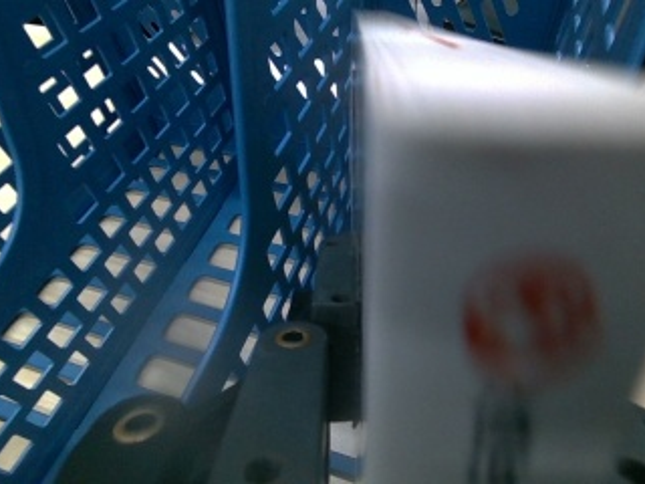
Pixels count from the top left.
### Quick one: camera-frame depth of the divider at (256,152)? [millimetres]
124

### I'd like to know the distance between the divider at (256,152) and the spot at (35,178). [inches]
3.4

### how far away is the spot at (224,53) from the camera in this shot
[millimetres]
245

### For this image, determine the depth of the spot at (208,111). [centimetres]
24.5

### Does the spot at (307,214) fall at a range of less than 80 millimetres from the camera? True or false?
False

